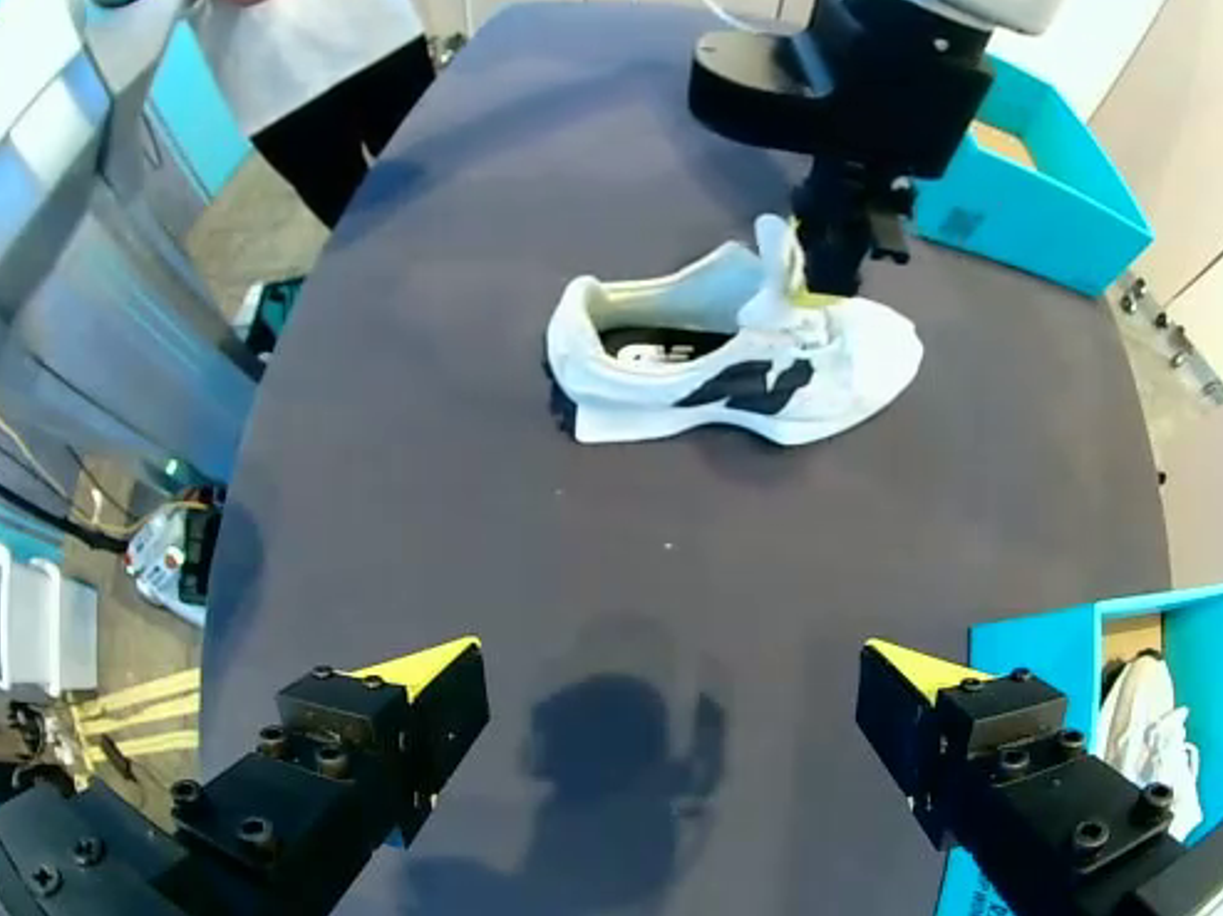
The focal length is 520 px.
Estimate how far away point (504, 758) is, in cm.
30.4
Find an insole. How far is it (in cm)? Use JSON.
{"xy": [626, 343], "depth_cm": 36.7}
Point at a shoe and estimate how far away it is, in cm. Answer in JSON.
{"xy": [765, 331], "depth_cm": 32.2}
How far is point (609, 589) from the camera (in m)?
0.352
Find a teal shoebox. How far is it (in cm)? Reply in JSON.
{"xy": [1062, 219], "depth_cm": 41.1}
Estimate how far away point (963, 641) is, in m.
0.354
